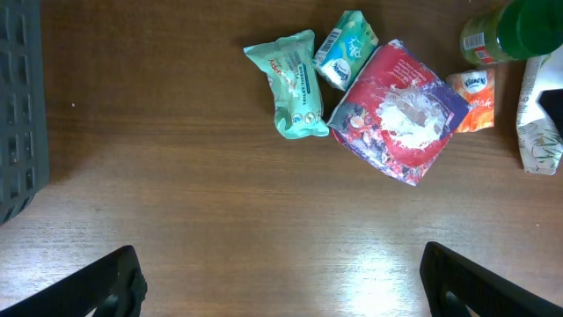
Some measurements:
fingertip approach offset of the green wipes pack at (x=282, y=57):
258 mm
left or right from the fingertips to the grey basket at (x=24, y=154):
Left
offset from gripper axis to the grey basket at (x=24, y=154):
Left 257 mm; down 48 mm
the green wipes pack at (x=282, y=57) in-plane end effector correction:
Right 1 mm; up 35 mm
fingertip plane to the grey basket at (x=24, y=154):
184 mm
